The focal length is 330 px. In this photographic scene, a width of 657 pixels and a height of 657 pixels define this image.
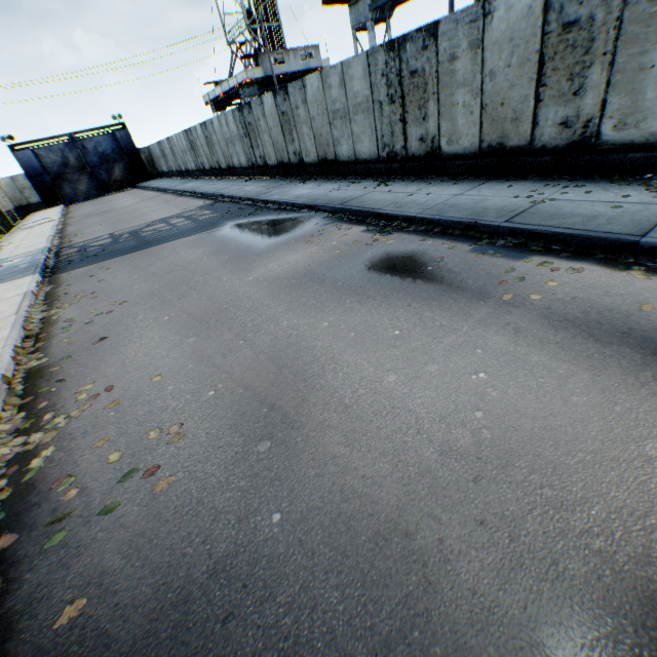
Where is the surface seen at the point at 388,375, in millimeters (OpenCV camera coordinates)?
(626, 487, 3424)

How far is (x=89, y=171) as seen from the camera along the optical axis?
36.6 m

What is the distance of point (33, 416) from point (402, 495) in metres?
4.61

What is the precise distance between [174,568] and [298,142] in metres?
15.4

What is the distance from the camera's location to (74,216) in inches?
969

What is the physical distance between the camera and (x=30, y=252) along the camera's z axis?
13672 millimetres

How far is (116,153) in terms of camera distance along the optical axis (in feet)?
122

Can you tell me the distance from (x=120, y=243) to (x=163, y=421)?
11.2 meters

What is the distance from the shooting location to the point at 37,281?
9.24 m

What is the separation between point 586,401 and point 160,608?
3.44 meters

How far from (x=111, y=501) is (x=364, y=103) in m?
11.9

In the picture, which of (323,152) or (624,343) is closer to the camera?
(624,343)

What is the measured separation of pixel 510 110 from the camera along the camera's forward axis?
7.33 m

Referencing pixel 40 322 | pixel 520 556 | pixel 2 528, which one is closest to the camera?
pixel 520 556

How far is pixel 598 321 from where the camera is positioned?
3434 millimetres

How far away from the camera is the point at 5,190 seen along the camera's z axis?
33.2 meters

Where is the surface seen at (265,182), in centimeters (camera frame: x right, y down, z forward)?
(-318, -736, 1653)

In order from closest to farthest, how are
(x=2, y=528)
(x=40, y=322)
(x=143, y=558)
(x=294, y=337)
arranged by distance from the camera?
(x=143, y=558), (x=2, y=528), (x=294, y=337), (x=40, y=322)

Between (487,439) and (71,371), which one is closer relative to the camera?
(487,439)

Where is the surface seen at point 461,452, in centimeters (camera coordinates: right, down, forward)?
(103, 96, 254)

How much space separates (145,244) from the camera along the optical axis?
11141 millimetres

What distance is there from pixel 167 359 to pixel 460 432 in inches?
152
